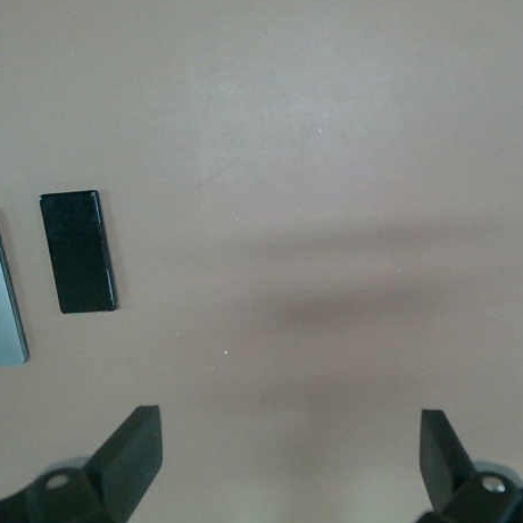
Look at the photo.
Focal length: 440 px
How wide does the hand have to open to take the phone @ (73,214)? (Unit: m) ~0.075 metres
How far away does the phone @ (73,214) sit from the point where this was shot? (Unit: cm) ~54.6 centimetres
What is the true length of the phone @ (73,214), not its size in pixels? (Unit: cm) ~15.5 centimetres
